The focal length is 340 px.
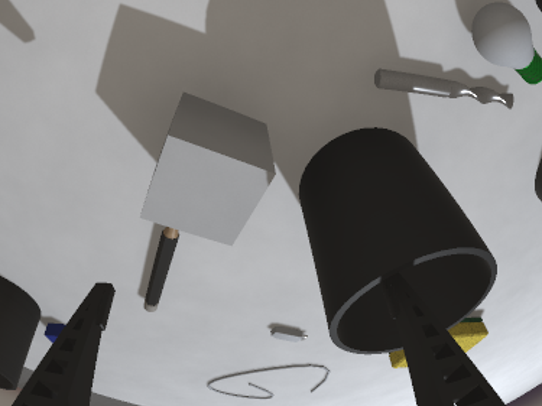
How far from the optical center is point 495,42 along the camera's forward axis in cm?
11.9

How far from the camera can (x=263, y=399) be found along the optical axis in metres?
0.426

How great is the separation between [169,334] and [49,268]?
12.3 centimetres

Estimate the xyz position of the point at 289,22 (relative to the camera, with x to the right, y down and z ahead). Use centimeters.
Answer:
(0.9, -7.8, 13.4)

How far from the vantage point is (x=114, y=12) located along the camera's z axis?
121 millimetres

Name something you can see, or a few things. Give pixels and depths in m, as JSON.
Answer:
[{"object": "plug", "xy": [288, 334], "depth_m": 0.285}, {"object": "bulb", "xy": [508, 41], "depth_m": 0.114}, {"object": "cube", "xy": [210, 171], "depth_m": 0.128}, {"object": "pencil", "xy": [161, 268], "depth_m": 0.211}, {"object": "mug", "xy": [386, 233], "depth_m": 0.118}]

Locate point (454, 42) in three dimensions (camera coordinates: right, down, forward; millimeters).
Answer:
(95, -79, 143)

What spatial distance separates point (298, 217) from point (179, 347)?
19.5 cm

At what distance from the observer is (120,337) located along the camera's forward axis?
0.290 metres

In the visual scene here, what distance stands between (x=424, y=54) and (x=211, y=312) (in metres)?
0.237

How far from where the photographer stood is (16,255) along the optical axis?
0.692 feet

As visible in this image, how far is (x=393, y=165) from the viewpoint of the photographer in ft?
0.471

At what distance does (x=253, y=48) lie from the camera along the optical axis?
0.459ft

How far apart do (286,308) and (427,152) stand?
163mm

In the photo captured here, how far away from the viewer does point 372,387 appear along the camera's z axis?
44.4cm
